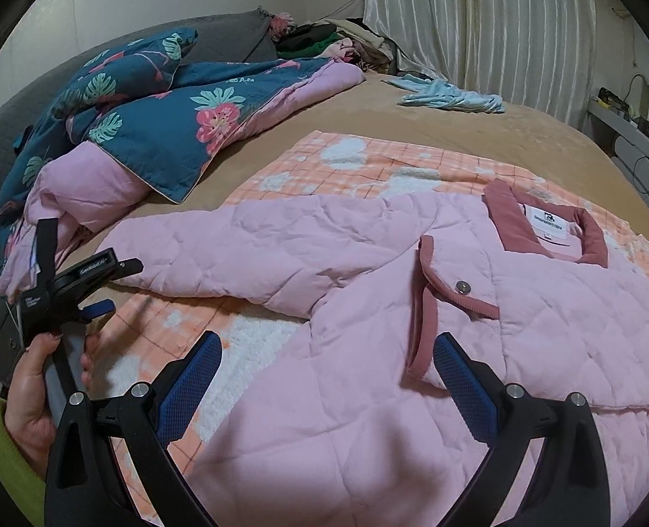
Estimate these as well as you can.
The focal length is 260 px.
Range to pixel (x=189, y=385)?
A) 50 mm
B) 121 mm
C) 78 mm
C
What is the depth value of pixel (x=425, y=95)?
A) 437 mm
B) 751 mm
B
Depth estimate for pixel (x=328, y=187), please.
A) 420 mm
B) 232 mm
A
